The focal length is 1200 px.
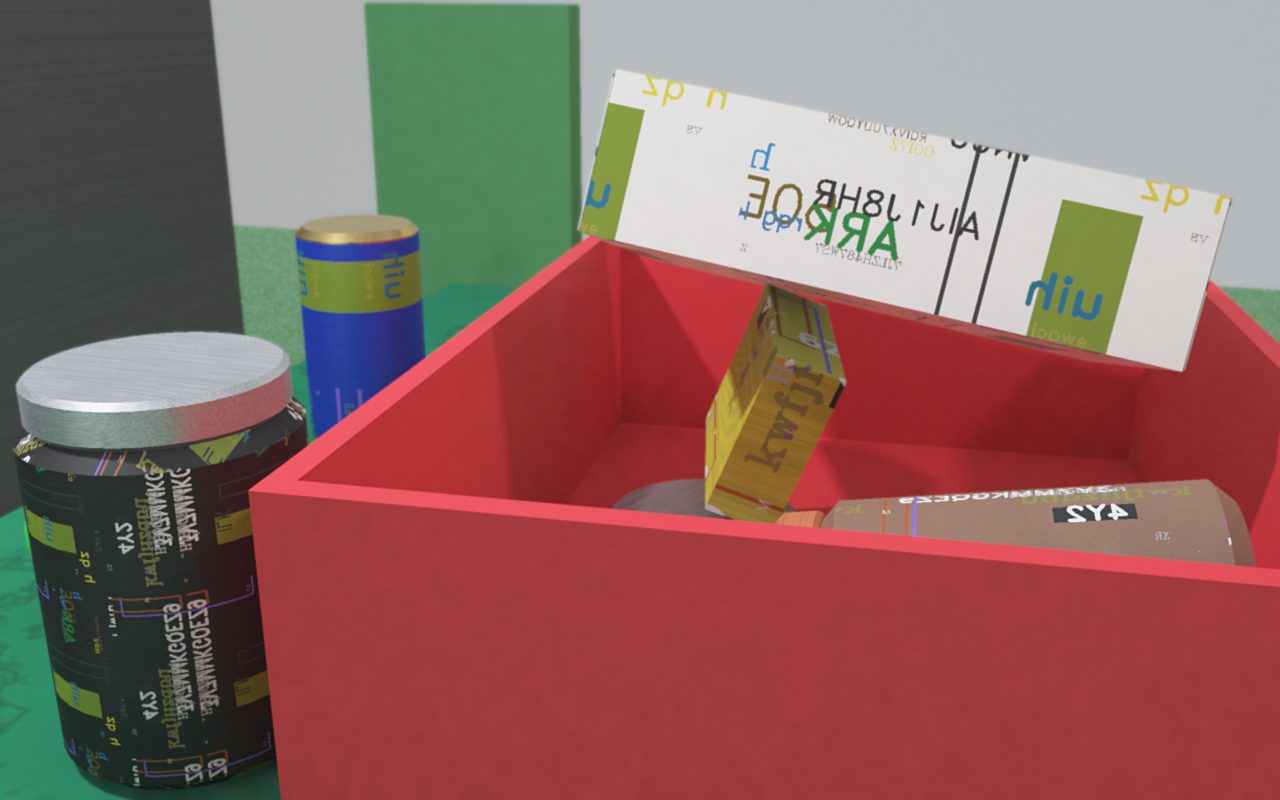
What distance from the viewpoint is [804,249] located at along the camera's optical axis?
41.8cm

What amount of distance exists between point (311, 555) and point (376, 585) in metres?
0.02

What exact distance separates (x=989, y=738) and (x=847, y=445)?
0.39 meters

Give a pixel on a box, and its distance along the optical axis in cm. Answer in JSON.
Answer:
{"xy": [771, 407], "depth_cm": 45.7}

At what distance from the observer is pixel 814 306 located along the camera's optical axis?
0.52 meters

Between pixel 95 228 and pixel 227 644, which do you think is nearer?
pixel 227 644

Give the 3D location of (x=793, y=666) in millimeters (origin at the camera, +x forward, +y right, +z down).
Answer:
(291, 37, 65)

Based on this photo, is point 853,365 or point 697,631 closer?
point 697,631

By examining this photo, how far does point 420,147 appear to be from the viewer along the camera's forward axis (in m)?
2.54

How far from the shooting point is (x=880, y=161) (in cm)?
41.2

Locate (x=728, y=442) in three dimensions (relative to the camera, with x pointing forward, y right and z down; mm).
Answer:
(477, 35, 17)

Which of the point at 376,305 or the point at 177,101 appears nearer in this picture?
the point at 376,305

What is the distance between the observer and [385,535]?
0.995 ft

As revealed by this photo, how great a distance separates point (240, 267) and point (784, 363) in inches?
186.31

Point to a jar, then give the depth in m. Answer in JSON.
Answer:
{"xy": [155, 547], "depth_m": 0.350}

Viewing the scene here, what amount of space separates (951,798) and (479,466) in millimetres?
227

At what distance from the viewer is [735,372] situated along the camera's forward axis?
1.712 feet

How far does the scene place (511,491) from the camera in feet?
1.65

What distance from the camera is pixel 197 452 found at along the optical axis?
35.0cm
